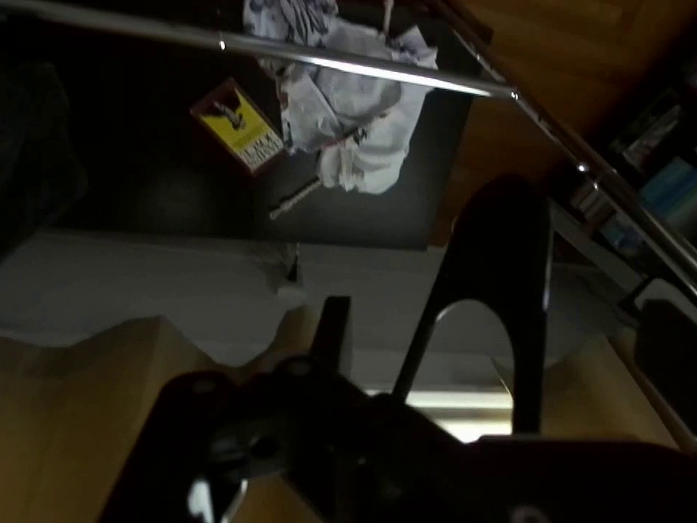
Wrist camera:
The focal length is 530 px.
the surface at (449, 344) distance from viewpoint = 1464 mm
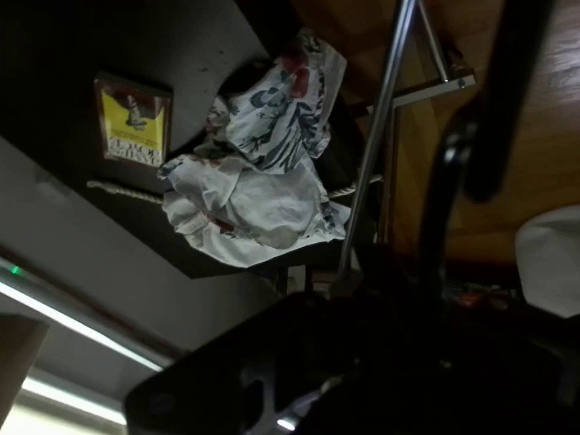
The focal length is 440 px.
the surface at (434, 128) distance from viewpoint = 1170 mm
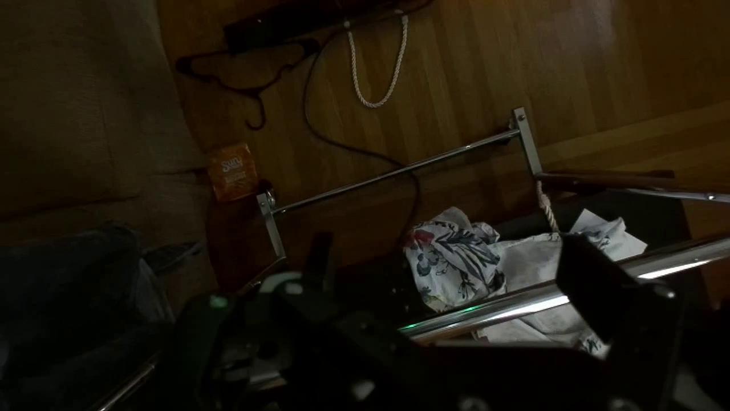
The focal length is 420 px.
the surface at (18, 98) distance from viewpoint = 700 mm
